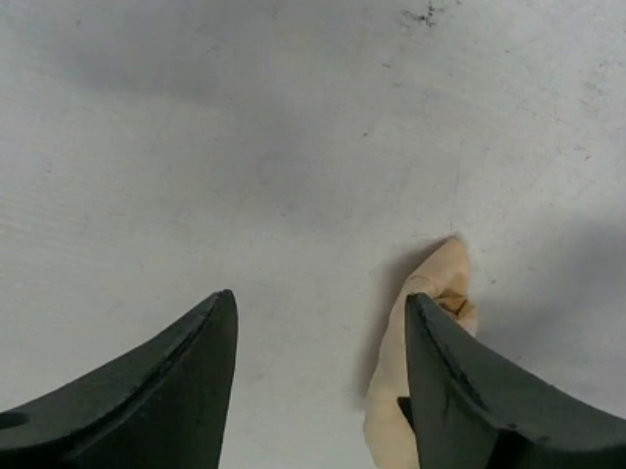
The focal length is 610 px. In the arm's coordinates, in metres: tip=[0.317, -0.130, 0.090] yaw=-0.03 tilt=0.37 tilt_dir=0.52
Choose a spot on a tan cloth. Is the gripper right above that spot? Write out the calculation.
Tan cloth: at (443, 272)
Spot straight below the gripper: (260, 143)
Error right in the image ≈ 0.073 m
Error up in the image ≈ -0.075 m
Image right, in the arm's axes = (cos(yaw), sin(yaw)) = (cos(-0.03), sin(-0.03)) = (1.000, -0.030)
Image up, in the arm's axes = (-sin(yaw), cos(yaw)) = (0.030, 1.000)
Move = error right * image right + error up * image up = 0.073 * (1.000, -0.030) + (-0.075) * (0.030, 1.000) = (0.071, -0.077) m
Target = tip + move = (0.317, -0.130) + (0.071, -0.077) = (0.388, -0.207) m
Length of the move = sqrt(0.071^2 + (-0.077)^2) = 0.105 m
Lined up (within 0.02 m)? 0.105 >= 0.02, so no
